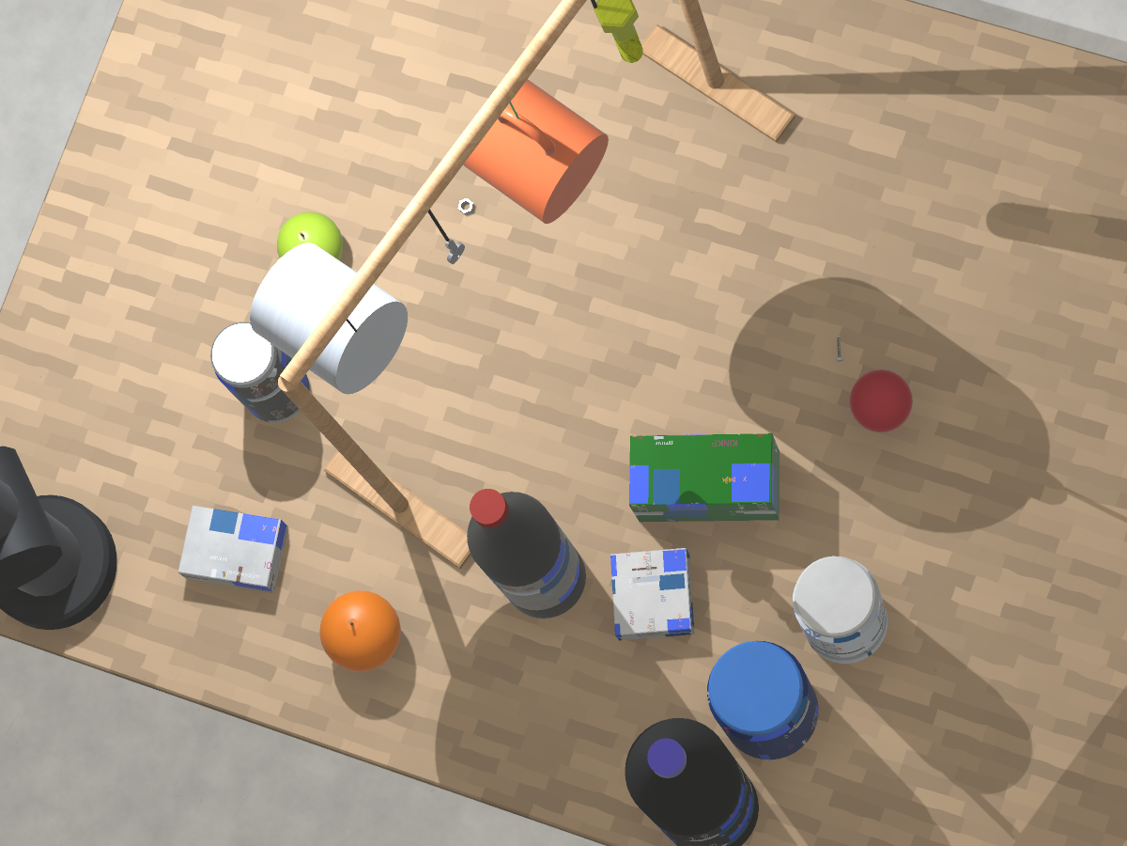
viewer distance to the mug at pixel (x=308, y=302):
289 centimetres
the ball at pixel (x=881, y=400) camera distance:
315 centimetres
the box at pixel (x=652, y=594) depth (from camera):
317 centimetres
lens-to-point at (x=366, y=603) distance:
318 centimetres
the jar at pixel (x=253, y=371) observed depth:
316 centimetres
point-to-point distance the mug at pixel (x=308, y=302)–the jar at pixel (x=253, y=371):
28 centimetres
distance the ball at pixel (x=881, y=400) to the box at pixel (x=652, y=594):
27 centimetres
